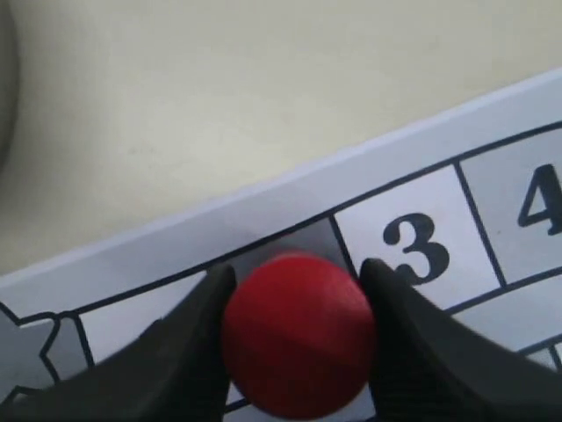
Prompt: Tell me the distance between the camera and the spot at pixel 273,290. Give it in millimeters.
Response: 96 mm.

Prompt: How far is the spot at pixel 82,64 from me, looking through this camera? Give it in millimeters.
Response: 158 mm.

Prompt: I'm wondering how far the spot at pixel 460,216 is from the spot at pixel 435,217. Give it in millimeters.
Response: 9 mm.

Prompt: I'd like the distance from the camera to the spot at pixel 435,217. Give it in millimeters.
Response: 149 mm.

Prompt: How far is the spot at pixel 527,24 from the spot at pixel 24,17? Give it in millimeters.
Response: 180 mm.

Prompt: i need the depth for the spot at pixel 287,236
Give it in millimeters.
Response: 150 mm.

